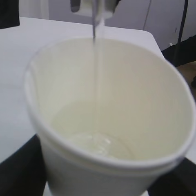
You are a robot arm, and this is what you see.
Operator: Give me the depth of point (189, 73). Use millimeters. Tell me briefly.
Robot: Somewhere near 1934 mm.
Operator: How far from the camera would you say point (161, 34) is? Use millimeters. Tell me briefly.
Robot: Maybe 1733 mm.
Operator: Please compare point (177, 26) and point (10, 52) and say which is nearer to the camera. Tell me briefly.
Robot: The nearer one is point (10, 52).
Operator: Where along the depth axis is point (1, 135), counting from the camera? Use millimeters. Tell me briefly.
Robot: Maybe 237 mm.
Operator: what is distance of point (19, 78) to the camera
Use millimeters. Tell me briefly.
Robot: I'd say 333 mm.
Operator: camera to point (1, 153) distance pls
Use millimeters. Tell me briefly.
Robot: I'd say 219 mm.
